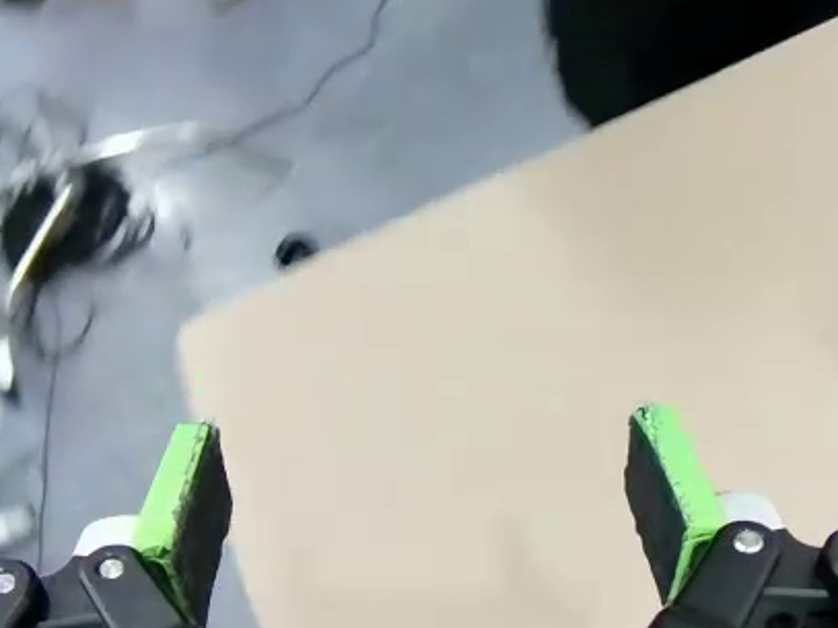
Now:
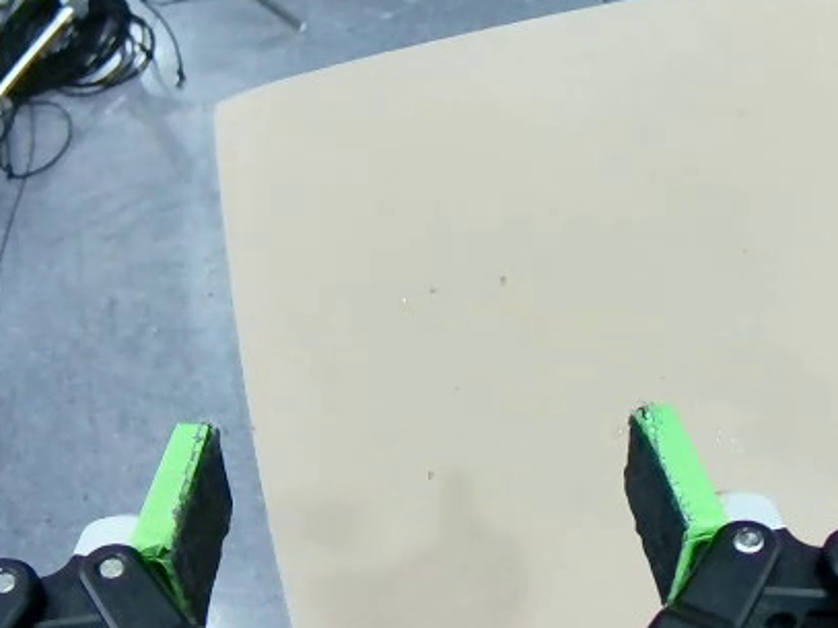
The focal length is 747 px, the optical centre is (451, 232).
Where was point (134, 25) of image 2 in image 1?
[133, 196]
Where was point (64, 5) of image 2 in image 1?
[61, 186]
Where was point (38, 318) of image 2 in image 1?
[91, 492]
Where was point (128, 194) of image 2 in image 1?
[156, 361]
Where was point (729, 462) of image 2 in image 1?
hidden
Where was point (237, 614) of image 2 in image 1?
out of view
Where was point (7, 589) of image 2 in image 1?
on the gripper
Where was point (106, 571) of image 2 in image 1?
on the gripper
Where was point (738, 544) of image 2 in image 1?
on the gripper
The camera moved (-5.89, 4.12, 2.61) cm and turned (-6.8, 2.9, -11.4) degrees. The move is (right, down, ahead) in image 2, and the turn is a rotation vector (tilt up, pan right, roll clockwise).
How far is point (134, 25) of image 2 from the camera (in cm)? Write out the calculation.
Match in image 1: (133, 196)
Lens distortion: too large to triangulate
Depth by eye ≈ 159.5 cm
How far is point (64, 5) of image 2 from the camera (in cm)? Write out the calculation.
Match in image 1: (61, 186)
Lens distortion: too large to triangulate
Depth by eye ≈ 139.2 cm
